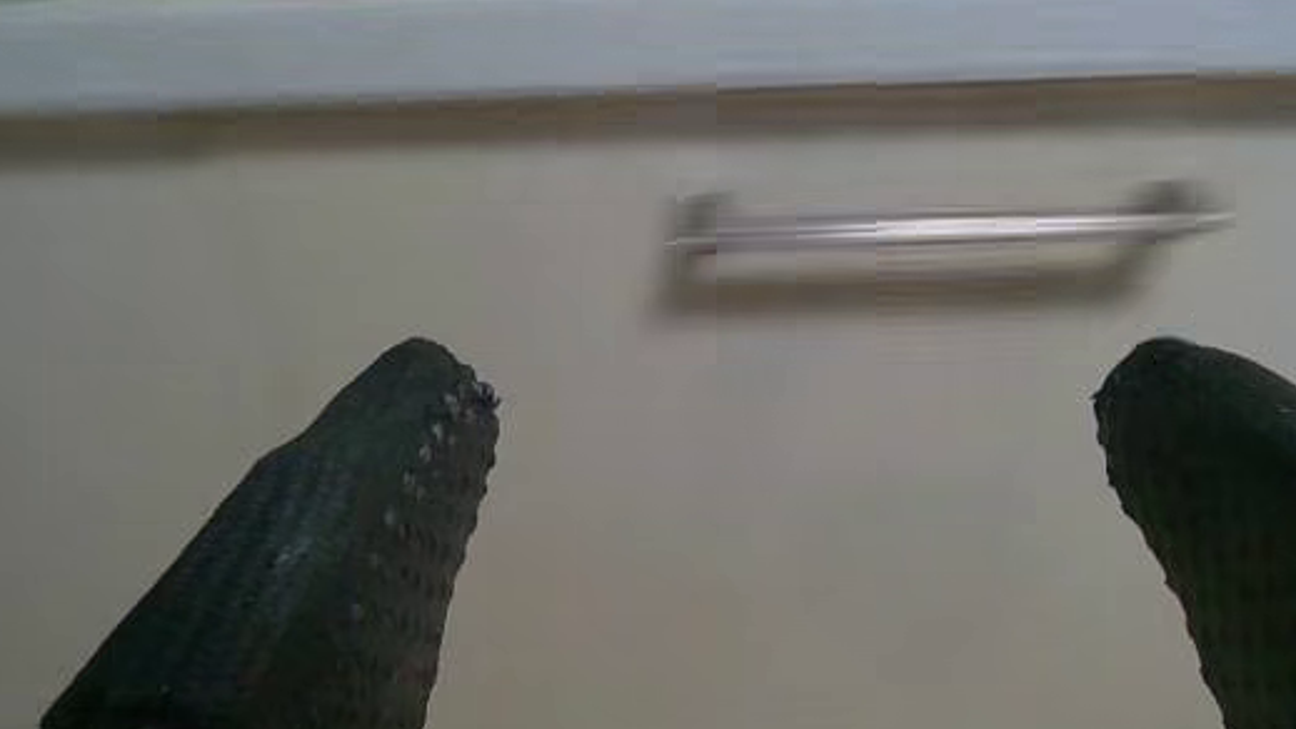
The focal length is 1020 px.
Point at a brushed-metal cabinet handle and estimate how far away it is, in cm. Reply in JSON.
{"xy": [1169, 210], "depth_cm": 39.9}
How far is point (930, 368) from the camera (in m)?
0.437
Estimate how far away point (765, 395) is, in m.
0.445
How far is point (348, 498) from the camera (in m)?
0.072
